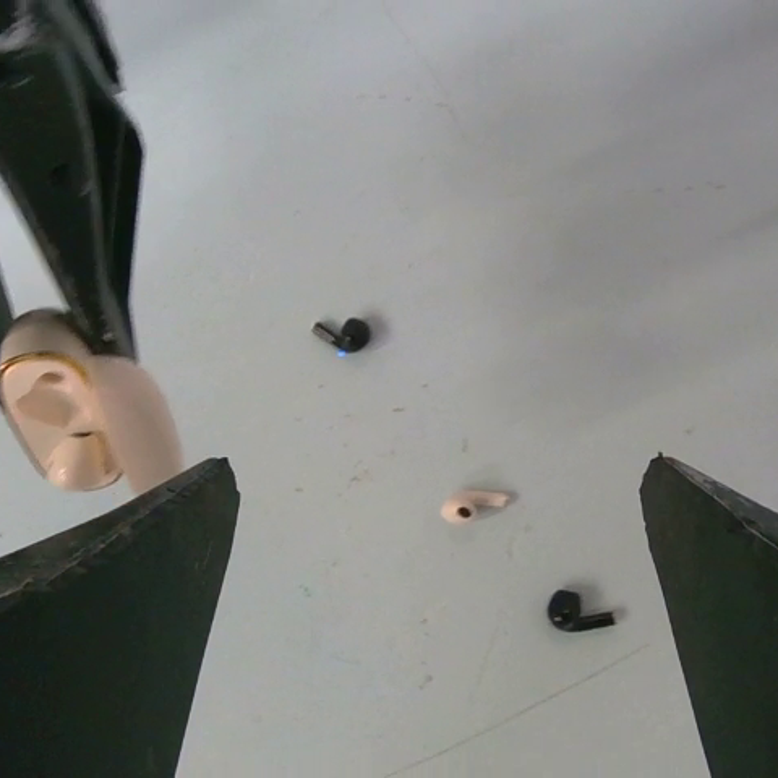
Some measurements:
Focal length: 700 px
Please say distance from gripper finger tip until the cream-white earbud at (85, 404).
0.096 m
